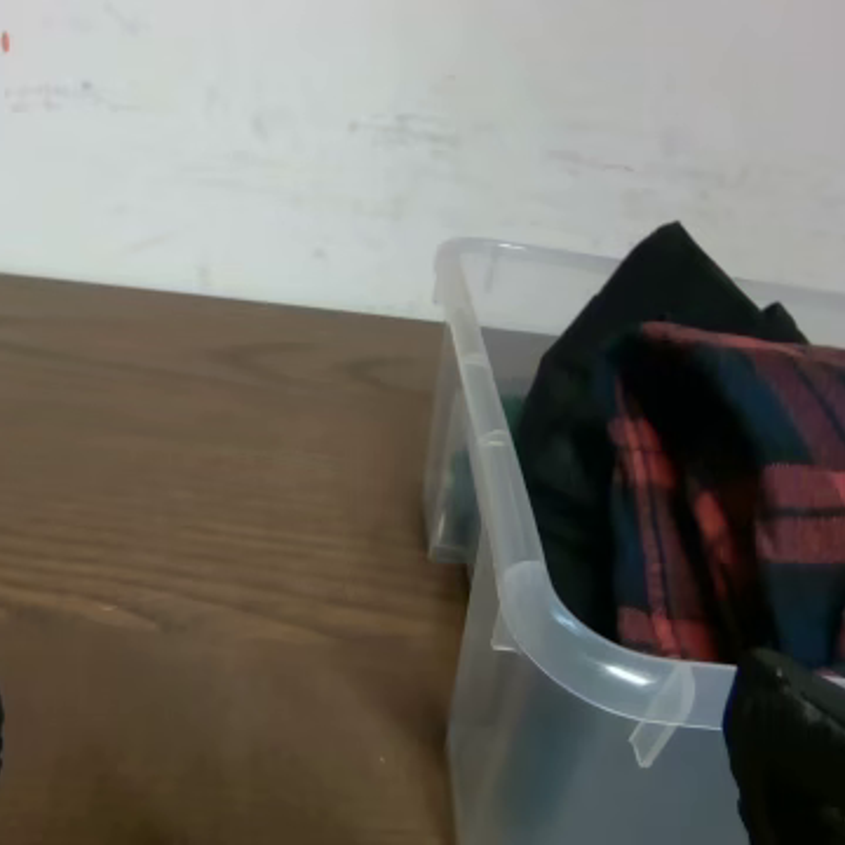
- lens-to-container @ (585, 738) distance: 17.4 cm
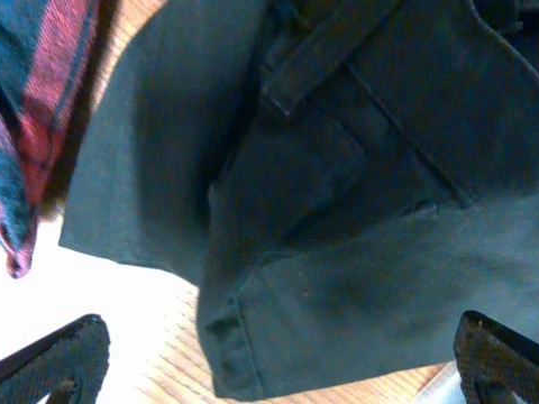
- lens-to-plaid shirt @ (0, 51) distance: 11.7 cm
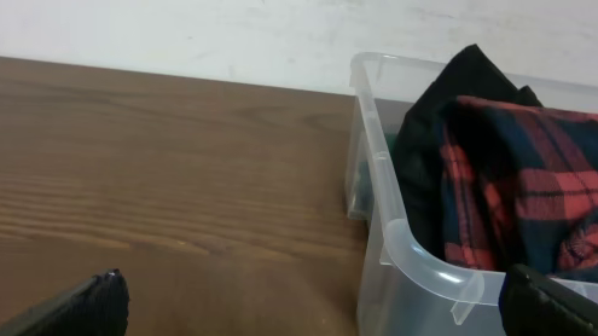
- lens-to-container @ (428, 311) distance: 17.5 cm
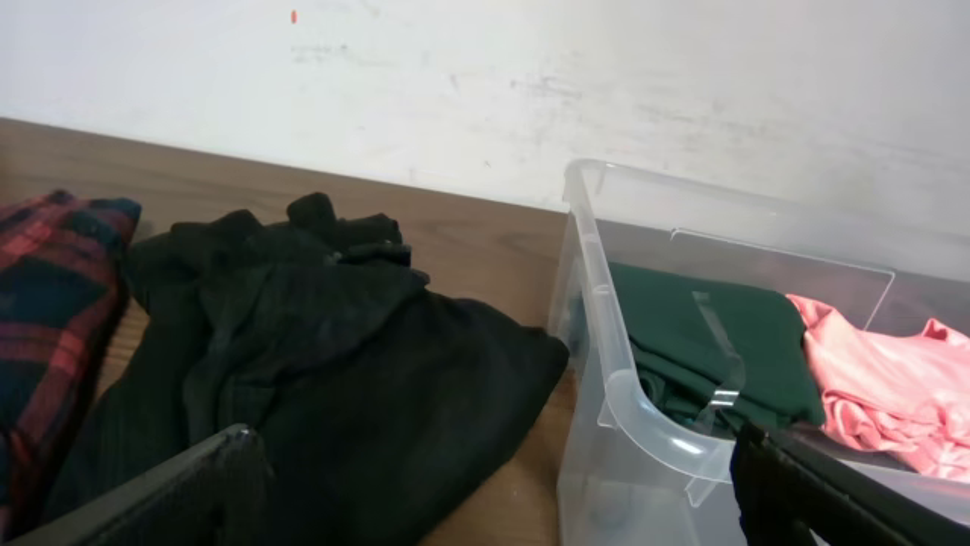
- lens-to-green garment @ (682, 358) distance: 30.0 cm
